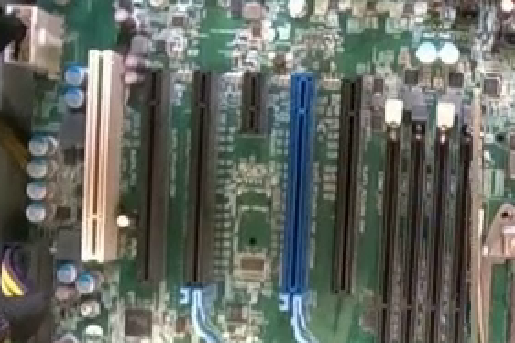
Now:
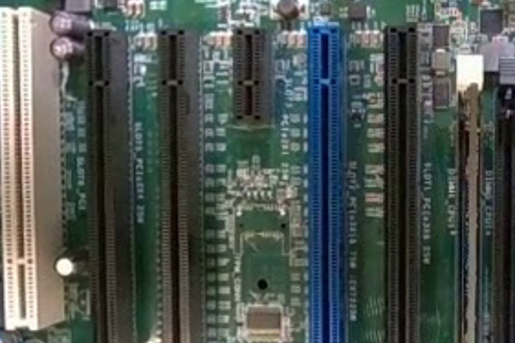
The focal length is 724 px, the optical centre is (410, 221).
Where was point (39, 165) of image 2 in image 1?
[110, 154]
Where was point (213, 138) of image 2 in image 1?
[224, 142]
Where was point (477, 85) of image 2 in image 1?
[397, 120]
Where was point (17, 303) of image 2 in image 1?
[90, 244]
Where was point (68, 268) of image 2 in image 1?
[125, 223]
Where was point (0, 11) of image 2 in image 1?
[91, 52]
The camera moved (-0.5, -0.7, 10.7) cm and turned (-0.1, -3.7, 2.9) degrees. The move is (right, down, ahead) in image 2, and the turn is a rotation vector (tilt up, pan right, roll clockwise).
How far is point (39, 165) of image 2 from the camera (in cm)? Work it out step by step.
Match in image 1: (110, 154)
Lens distortion: small
Without the rotation = (110, 154) rotated by (0.1, 3.7, -2.9) degrees = (160, 168)
Disparity in x = 160 − 39 = 121 px
Pixels from centre = 160 − 410 = -250 px
Depth = (focal length × move right − pixels from centre × move ahead) / disparity = (724 × (-0.5) − (-250) × 10.7) / 121 = (-362 − (-2675)) / 121 = 2313 / 121 = 19.1 cm
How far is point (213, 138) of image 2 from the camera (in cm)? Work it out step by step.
Match in image 1: (224, 142)
Lens distortion: small
Without the rotation = (224, 142) rotated by (0.1, 3.7, -2.9) degrees = (269, 150)
Disparity in x = 269 − 213 = 56 px
Pixels from centre = 269 − 410 = -141 px
Depth = (focal length × move right − pixels from centre × move ahead) / disparity = (724 × (-0.5) − (-141) × 10.7) / 56 = (-362 − (-1508.7)) / 56 = 1146.7 / 56 = 20.5 cm
